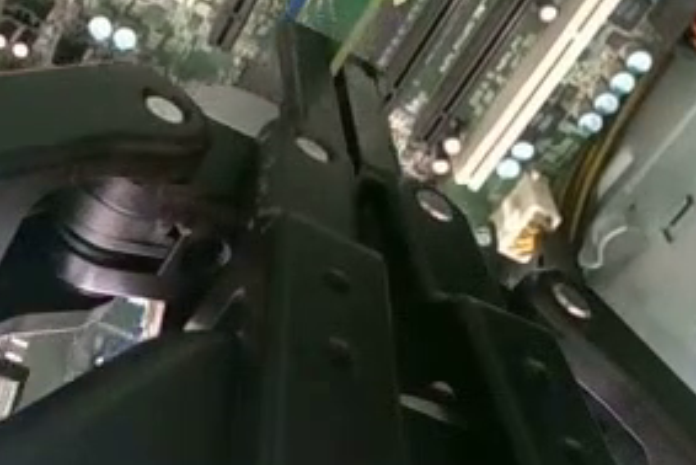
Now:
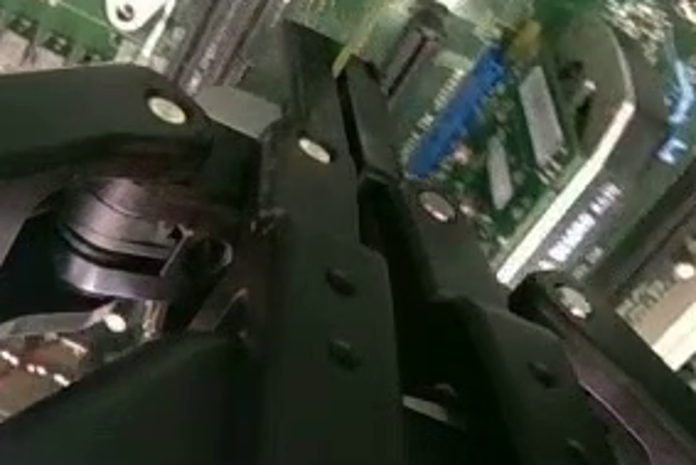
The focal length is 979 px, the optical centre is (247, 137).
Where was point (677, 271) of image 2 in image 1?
[542, 16]
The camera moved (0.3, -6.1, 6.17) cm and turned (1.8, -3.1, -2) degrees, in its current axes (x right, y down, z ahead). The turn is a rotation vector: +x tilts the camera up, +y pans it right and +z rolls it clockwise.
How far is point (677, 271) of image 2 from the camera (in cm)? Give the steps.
In image 1: (542, 16)
Lens distortion: small
Corrected for the turn = (542, 16) rotated by (-1.8, 3.1, 2) degrees = (603, 57)
Disparity in y = 57 - 271 = -214 px
Pixels from centre = 57 - 137 = -80 px
Depth = (focal length * move down - pixels from centre * move ahead) / disparity = (979 * (-6.1) - (-80) * 6.17) / (-214) = (-5971.9 - (-493.6)) / (-214) = -5478.3 / (-214) = 25.6 cm
